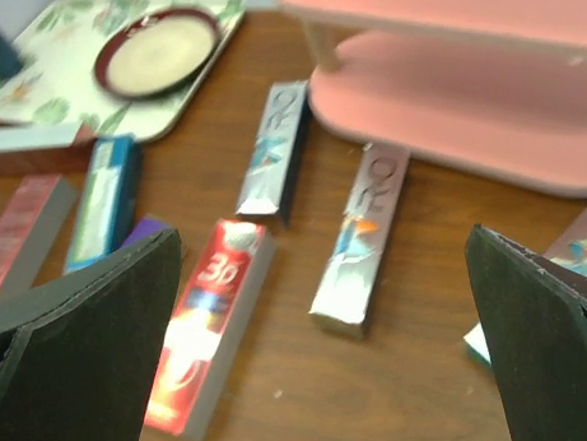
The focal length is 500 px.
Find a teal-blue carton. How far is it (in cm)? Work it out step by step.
Location: (103, 224)
Endpoints: (80, 200), (133, 213)
Span in pixels = √((133 − 80)² + (213 − 200)²) = 55 px
True span ≈ 6.2 cm
Depth = focal length × true span / span in pixels = 500 × 6.2 / 55 = 56.4 cm
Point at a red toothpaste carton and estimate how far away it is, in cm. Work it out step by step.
Location: (217, 302)
Endpoints: (167, 431), (246, 222)
Span in pixels = √((246 − 167)² + (431 − 222)²) = 223 px
True span ≈ 19.6 cm
Depth = focal length × true span / span in pixels = 500 × 19.6 / 223 = 43.9 cm
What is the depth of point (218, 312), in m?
0.458
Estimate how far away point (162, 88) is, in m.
0.696
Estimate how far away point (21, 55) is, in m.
0.862
